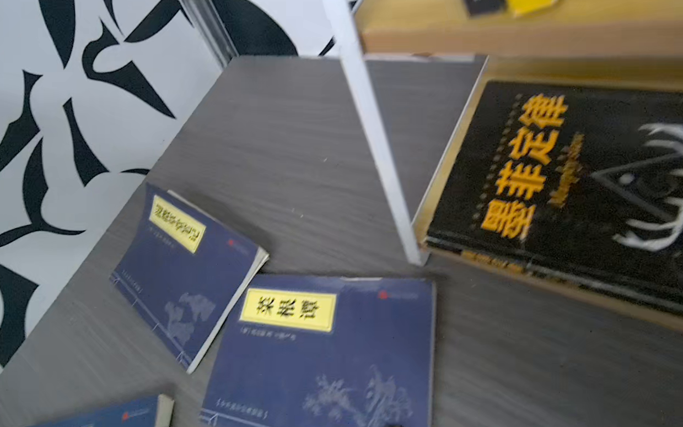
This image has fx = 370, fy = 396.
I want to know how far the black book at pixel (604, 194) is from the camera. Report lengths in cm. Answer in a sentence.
It's roughly 26.8 centimeters from the lens.
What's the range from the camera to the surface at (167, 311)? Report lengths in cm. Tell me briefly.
36.2 centimeters from the camera.
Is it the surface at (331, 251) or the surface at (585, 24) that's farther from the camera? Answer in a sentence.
That would be the surface at (331, 251).
